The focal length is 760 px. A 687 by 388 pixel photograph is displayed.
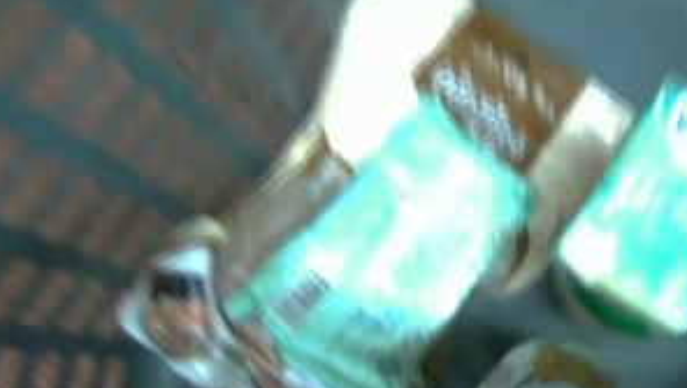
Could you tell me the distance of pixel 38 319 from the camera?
30.1 centimetres

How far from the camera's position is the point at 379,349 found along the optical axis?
0.311 metres

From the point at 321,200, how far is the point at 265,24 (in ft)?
0.247

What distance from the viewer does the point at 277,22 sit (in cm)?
31.4

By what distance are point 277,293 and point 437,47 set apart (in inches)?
5.30

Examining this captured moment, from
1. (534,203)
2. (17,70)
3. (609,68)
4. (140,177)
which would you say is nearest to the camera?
(17,70)

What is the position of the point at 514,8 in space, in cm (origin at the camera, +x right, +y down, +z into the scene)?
(9.0, -9.7, 38.9)

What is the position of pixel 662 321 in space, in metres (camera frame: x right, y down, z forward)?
(0.106, 0.042, 0.238)

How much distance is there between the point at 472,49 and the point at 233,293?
0.155 meters

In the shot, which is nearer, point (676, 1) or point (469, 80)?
point (469, 80)

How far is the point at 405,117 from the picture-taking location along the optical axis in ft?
1.084

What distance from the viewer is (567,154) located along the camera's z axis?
35.0 centimetres

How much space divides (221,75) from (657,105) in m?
0.165

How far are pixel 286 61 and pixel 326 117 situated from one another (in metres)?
0.029

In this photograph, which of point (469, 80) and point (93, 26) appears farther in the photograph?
point (469, 80)

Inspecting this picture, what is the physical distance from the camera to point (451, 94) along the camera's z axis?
0.343 metres

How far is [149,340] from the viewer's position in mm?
335

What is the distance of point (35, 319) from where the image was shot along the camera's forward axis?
29.9 cm

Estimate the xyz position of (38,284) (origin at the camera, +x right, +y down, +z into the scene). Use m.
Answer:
(-0.108, 0.033, 0.290)

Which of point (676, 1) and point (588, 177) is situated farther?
point (676, 1)

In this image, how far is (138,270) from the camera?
1.106ft

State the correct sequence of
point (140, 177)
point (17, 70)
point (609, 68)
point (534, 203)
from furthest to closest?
point (609, 68) → point (534, 203) → point (140, 177) → point (17, 70)

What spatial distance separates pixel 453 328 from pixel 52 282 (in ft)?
0.543
